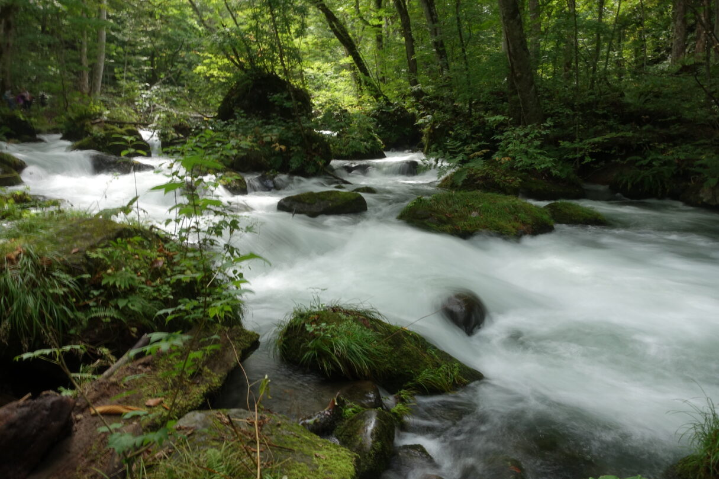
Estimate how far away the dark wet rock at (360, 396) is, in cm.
315.6
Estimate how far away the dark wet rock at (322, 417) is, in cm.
280.3
